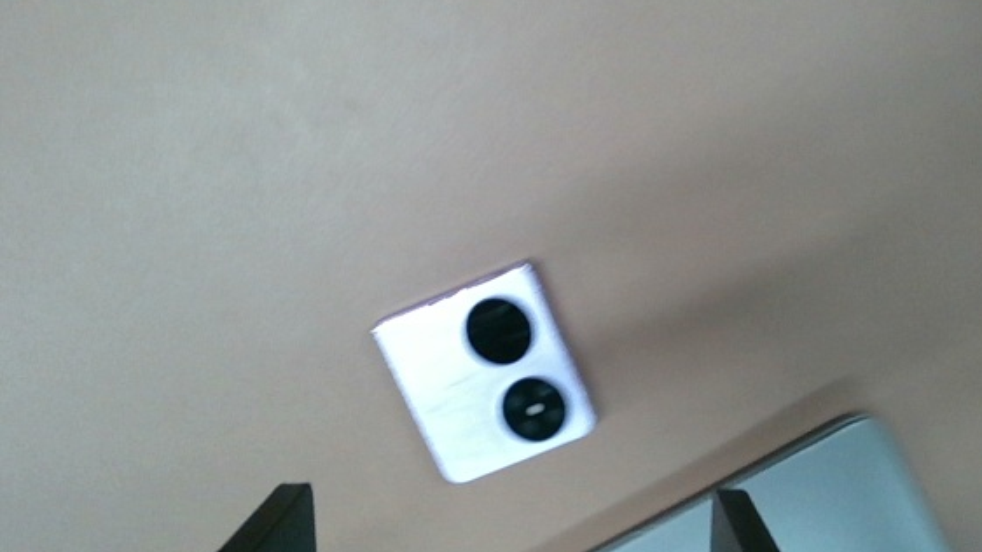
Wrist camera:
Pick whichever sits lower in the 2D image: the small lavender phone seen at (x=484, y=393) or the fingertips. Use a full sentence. In the 2D image, the fingertips appear lower than the small lavender phone seen at (x=484, y=393).
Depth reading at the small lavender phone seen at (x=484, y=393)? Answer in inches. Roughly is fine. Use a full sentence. The camera sees the small lavender phone seen at (x=484, y=393) at a depth of 12 inches.
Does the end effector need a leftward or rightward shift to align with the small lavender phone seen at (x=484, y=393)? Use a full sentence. The small lavender phone seen at (x=484, y=393) lies to the gripper's left.
